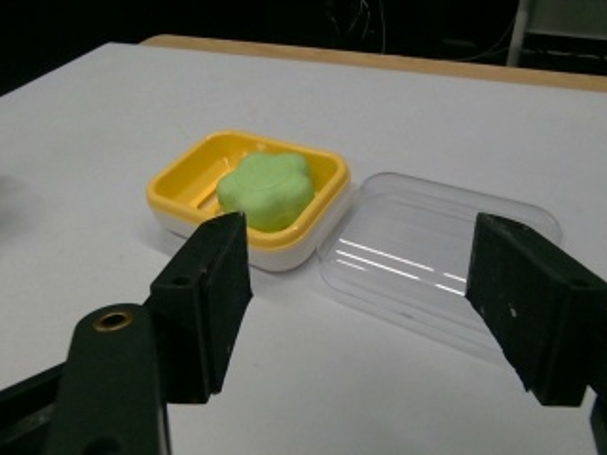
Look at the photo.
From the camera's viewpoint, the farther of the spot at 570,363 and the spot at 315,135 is the spot at 315,135.
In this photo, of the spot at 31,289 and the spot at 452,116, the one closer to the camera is the spot at 31,289.
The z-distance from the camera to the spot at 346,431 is 19.1cm.
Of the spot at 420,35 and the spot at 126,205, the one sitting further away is the spot at 420,35.
